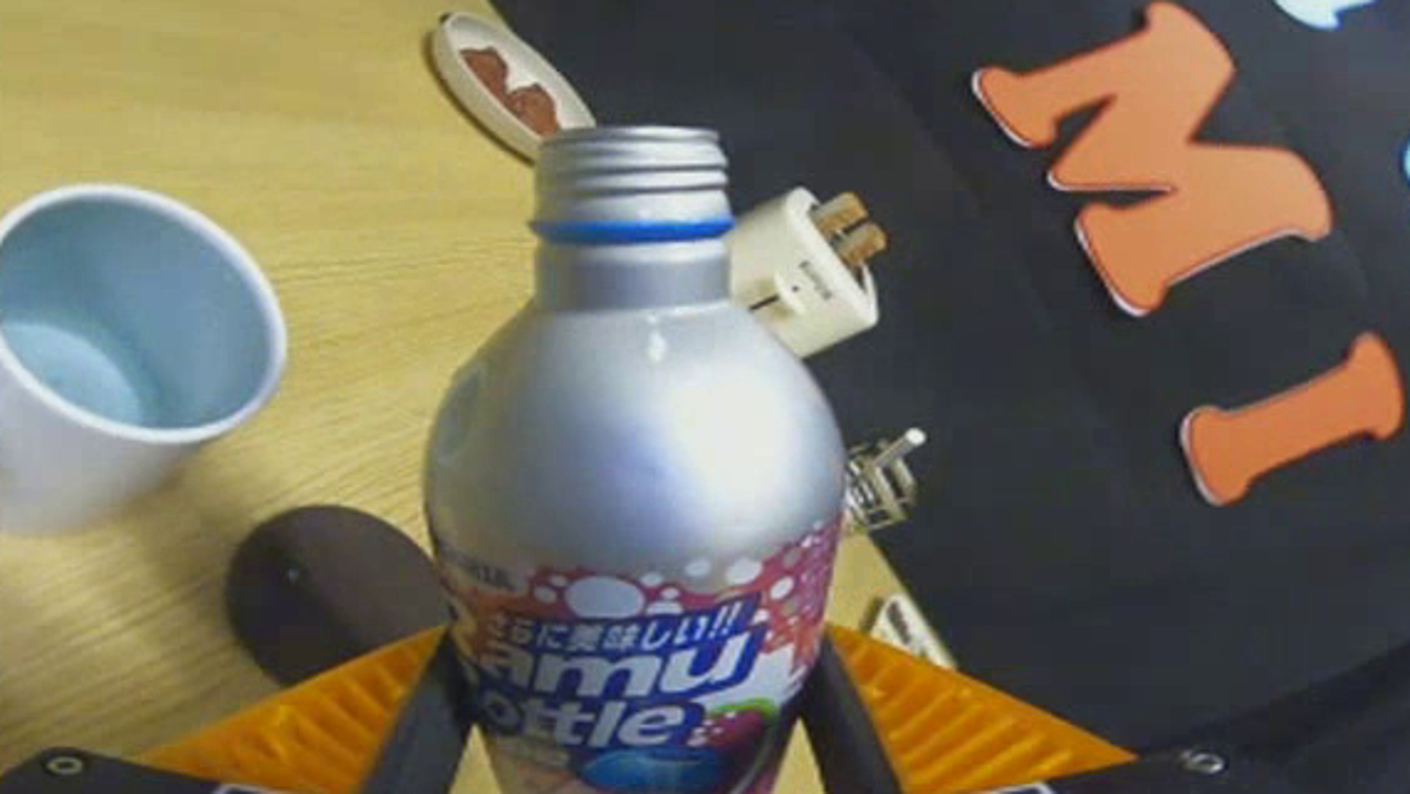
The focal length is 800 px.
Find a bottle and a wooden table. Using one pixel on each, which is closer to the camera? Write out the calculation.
Bottle: pixel (634, 528), depth ≈ 10.2 cm
Wooden table: pixel (3, 8), depth ≈ 25.2 cm
Comparison: 10.2 < 25.2
Closer: bottle
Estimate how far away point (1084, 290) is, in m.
0.752
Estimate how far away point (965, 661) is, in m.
0.785
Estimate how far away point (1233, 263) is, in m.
0.672
